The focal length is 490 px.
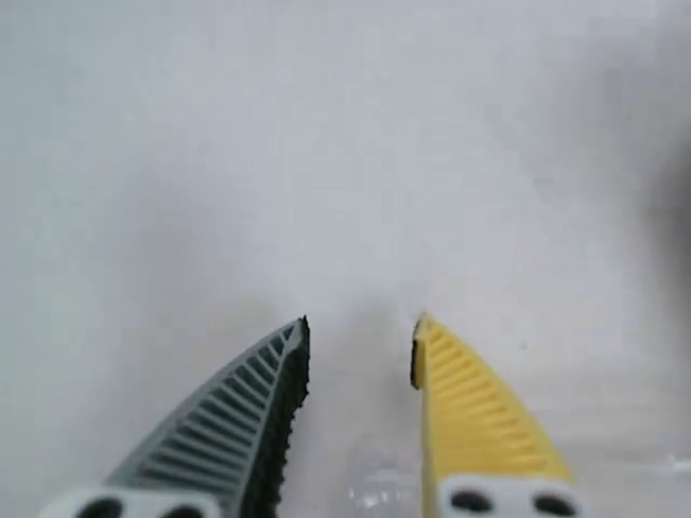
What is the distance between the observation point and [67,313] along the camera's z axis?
0.199 meters

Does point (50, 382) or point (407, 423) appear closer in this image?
point (407, 423)

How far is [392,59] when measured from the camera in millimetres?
169

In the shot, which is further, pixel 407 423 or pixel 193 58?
pixel 193 58

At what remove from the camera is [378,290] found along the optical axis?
160mm

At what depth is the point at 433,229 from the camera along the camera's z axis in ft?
0.516

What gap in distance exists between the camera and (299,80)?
0.590ft

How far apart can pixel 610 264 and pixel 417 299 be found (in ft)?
0.185

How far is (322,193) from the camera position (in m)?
0.171

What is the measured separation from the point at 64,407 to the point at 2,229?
83mm

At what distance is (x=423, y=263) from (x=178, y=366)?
98 millimetres

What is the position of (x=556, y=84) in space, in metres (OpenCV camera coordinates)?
(0.065, -0.054, 0.151)

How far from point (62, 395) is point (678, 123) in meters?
0.234

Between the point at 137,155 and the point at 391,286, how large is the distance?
119 mm

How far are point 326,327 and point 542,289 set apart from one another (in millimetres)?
69

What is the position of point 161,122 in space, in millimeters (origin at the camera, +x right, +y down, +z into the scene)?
(-75, -56, 197)

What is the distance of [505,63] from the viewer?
156 millimetres

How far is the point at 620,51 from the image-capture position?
14.6cm

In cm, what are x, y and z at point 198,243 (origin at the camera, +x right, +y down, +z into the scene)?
(-5.6, -0.6, 18.5)

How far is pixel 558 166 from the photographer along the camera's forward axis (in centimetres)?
14.8
